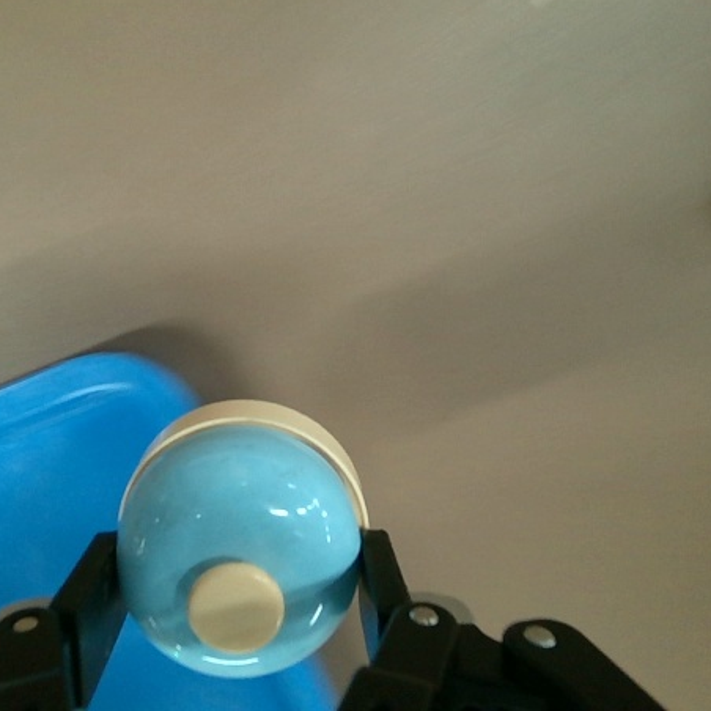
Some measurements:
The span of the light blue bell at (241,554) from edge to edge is 2 inches.
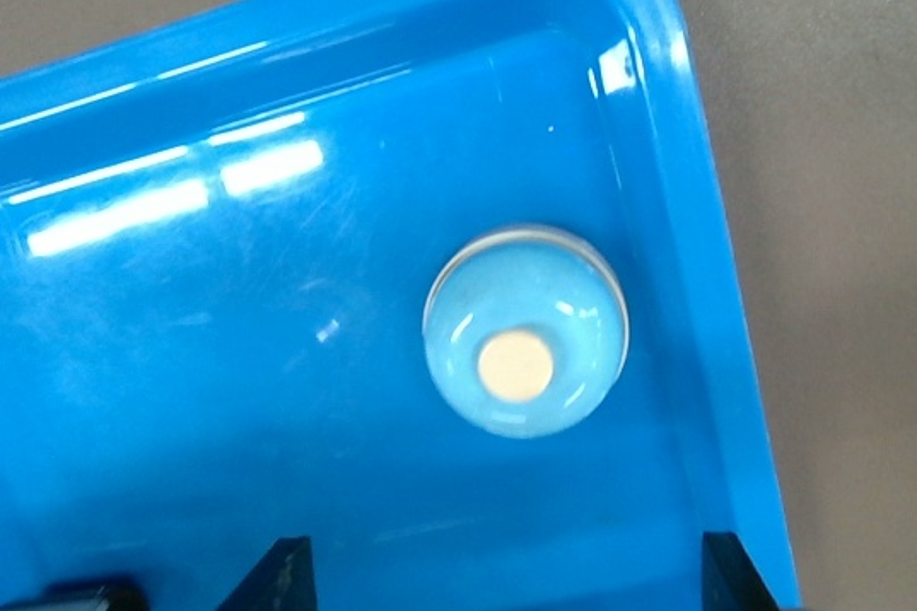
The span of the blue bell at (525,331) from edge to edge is 2 inches.
